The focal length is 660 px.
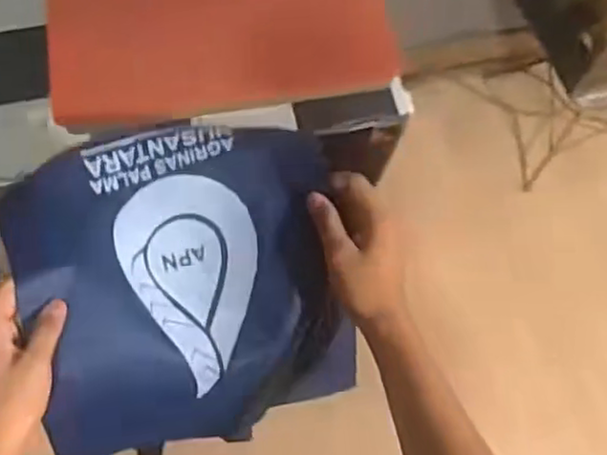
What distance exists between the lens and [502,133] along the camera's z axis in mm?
1890

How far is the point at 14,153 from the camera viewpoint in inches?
33.99

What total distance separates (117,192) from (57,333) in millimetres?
150

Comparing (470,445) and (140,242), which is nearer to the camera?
(470,445)

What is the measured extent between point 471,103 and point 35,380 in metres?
1.678

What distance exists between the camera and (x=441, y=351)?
1933 mm

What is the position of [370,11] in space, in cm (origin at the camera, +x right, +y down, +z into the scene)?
(7.9, -26.0, 81.4)

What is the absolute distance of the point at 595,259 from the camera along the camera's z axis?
1727mm

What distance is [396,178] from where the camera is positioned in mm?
2033

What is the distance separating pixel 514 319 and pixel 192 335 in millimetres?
1414

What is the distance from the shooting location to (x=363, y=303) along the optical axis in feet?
1.743

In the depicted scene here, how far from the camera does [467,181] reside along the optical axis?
193.0 centimetres

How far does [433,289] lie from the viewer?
1.981 metres

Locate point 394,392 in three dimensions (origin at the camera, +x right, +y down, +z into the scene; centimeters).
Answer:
(7.0, 12.9, 52.9)

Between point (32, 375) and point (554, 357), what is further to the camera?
point (554, 357)

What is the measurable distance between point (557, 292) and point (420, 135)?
58.7 cm

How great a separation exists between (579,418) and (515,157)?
0.682m

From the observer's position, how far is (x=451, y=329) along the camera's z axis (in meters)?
1.934

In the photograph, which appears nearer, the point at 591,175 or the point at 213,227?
the point at 213,227

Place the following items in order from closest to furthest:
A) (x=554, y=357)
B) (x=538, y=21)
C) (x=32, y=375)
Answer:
1. (x=32, y=375)
2. (x=538, y=21)
3. (x=554, y=357)

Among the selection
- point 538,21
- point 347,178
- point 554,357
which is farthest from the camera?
point 554,357

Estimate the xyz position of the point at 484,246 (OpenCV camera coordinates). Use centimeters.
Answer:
(49.3, 5.2, 189.9)

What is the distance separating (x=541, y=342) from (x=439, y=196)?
0.489 meters
